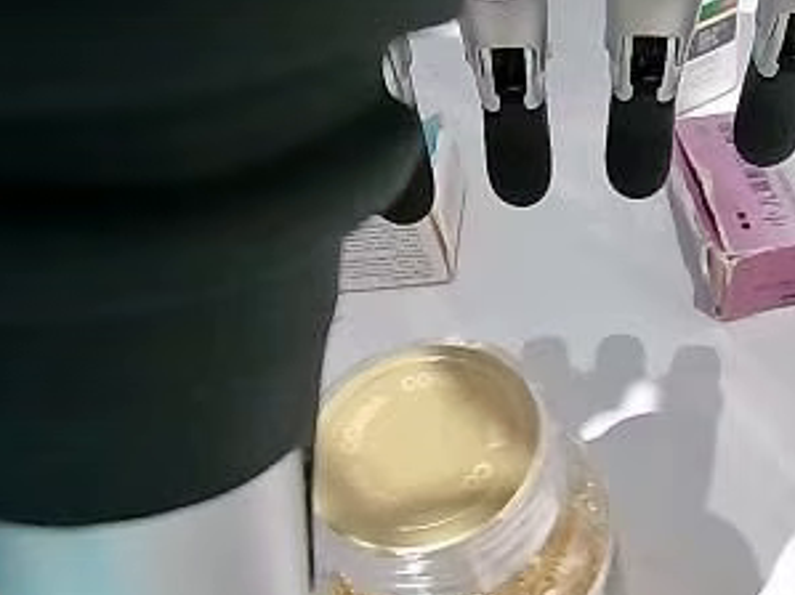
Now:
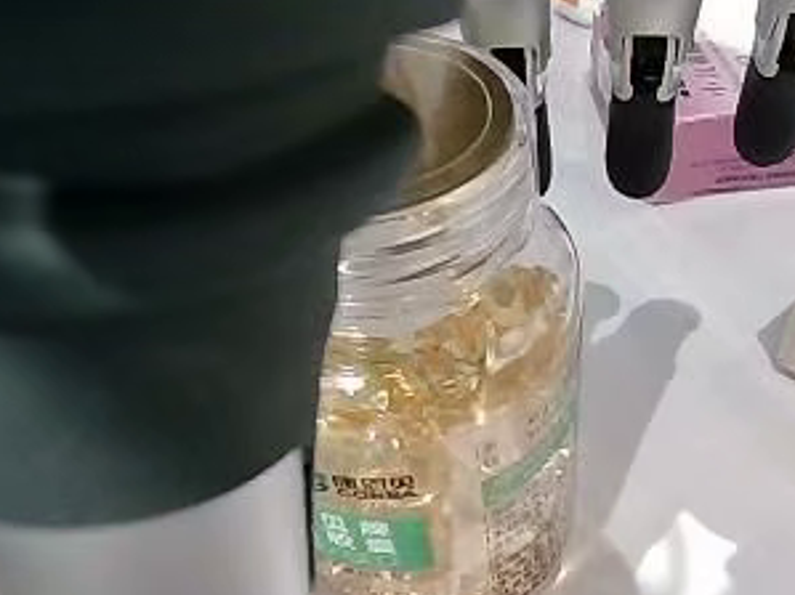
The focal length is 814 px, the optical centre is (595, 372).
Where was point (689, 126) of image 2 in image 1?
[751, 257]
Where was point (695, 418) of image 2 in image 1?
[750, 555]
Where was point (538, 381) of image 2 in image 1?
out of view
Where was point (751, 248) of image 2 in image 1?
out of view
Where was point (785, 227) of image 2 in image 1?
out of view
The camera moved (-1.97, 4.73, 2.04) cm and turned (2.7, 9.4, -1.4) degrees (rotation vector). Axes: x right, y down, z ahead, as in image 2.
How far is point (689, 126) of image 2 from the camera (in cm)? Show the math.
Match in image 1: (751, 257)
Lens distortion: small
With the camera's turn undone = (751, 257) rotated by (-2.7, -9.4, 1.4) degrees = (617, 300)
Disparity in y = 300 - 126 = 174 px
Pixels from centre = 300 - 372 = -72 px
Depth = (focal length * move down - pixels from centre * move ahead) / disparity = (814 * 4.73 - (-72) * 2.04) / 174 = (3850.22 - (-146.88)) / 174 = 3997.1 / 174 = 23.0 cm
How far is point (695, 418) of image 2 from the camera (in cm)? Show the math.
Match in image 1: (750, 555)
Lens distortion: small
With the camera's turn undone = (750, 555) rotated by (-2.7, -9.4, 1.4) degrees = (611, 594)
Disparity in y = 594 - 418 = 176 px
Pixels from centre = 594 - 372 = 222 px
Depth = (focal length * move down - pixels from centre * move ahead) / disparity = (814 * 4.73 - 222 * 2.04) / 176 = (3850.22 - 452.88) / 176 = 3397.34 / 176 = 19.3 cm
